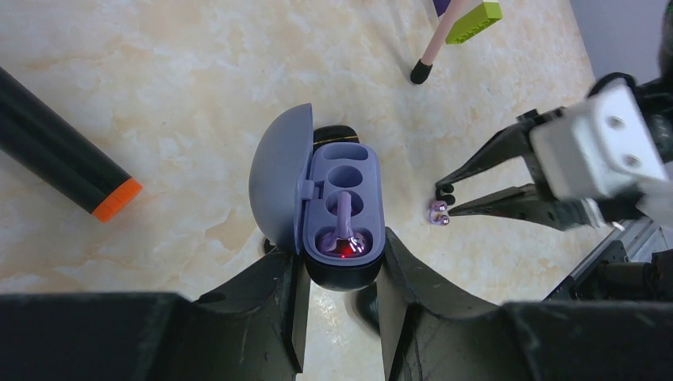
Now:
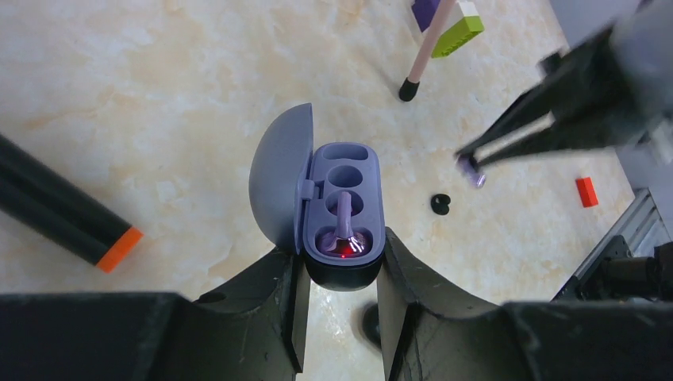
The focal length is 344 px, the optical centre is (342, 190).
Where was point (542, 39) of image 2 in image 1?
[558, 37]
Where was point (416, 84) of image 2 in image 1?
[428, 67]
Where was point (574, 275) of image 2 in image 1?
[571, 275]
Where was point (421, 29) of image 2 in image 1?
[438, 13]
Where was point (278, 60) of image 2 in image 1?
[292, 28]
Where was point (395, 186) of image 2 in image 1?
[400, 167]
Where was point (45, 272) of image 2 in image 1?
[40, 216]
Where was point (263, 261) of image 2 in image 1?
on the gripper
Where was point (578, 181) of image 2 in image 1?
hidden
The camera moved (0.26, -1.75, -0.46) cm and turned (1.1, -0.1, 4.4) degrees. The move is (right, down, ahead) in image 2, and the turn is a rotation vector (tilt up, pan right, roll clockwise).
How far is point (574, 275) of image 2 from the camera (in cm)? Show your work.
Match in image 1: (571, 275)
Lens distortion: small
Without the rotation = (571, 275) rotated by (-1.1, 0.1, -4.4) degrees = (579, 264)
Parallax in y = 264 - 275 = -11 px
Pixels from centre = 264 - 190 = 74 px
Depth = (focal length * move down - pixels from centre * move ahead) / parallax = (344 * (-1.75) - 74 * (-0.46)) / (-11) = (-602 - (-34.04)) / (-11) = -567.96 / (-11) = 51.6 cm
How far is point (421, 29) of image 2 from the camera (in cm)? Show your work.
Match in image 1: (438, 13)
Lens distortion: small
Without the rotation = (438, 13) rotated by (-1.1, 0.1, -4.4) degrees = (424, 14)
Parallax in y = 14 - 29 = -15 px
Pixels from centre = 14 - 190 = -176 px
Depth = (focal length * move down - pixels from centre * move ahead) / parallax = (344 * (-1.75) - (-176) * (-0.46)) / (-15) = (-602 - 80.96) / (-15) = -682.96 / (-15) = 45.5 cm
